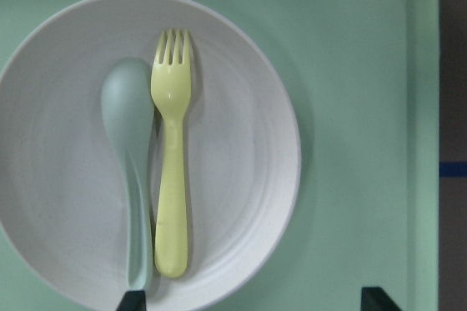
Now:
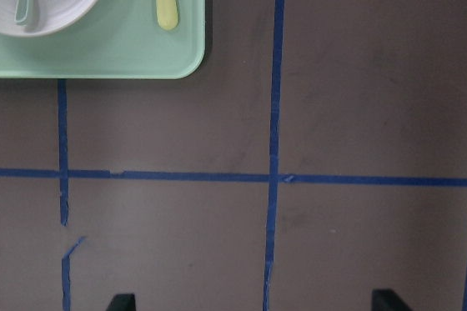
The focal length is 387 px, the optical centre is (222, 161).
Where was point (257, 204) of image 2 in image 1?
out of view
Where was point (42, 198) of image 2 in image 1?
out of view
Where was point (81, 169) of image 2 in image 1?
out of view
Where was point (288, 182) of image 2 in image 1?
out of view
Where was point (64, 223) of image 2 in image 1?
out of view
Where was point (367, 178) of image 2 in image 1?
out of view
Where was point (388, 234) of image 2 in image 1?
out of view
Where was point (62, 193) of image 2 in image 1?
out of view
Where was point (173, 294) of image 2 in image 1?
out of view
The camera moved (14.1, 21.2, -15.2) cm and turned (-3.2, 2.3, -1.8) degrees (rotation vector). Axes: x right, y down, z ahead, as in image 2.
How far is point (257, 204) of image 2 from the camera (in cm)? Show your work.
In image 1: out of view, so can't triangulate
Estimated depth ≈ 44.6 cm
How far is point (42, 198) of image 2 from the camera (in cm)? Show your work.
In image 1: out of view, so can't triangulate
Estimated depth ≈ 45.0 cm
